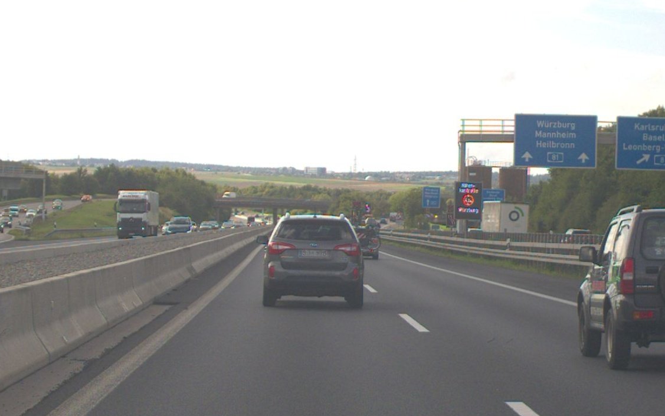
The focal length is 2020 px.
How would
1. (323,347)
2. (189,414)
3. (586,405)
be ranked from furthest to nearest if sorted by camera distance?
(323,347)
(586,405)
(189,414)

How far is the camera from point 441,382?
782 inches

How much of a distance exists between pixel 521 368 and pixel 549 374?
1027mm

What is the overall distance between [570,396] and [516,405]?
1064mm

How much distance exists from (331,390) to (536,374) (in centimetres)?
299

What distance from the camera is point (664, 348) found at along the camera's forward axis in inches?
789

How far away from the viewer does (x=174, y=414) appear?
16359 mm

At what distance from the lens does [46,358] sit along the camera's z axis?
67.0 feet

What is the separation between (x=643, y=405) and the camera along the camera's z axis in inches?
691

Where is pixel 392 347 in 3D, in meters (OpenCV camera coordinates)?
(0.75, 1.75, 25.52)

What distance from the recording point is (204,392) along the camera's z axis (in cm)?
1855

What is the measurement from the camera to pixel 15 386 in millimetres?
17962

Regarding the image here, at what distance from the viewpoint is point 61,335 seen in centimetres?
2224

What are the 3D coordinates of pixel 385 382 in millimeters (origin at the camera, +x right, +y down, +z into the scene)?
(518, 1700, 19870)

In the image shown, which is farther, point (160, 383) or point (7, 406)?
point (160, 383)

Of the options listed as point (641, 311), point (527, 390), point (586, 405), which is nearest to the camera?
point (586, 405)

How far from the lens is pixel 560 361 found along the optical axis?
23237mm

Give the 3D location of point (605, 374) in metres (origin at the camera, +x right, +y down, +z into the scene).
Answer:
(2.85, 1.72, 21.06)

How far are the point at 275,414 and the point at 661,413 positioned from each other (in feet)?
10.7

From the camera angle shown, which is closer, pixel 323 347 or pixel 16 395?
pixel 16 395

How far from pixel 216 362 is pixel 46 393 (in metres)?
4.12

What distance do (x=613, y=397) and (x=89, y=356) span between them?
755 centimetres
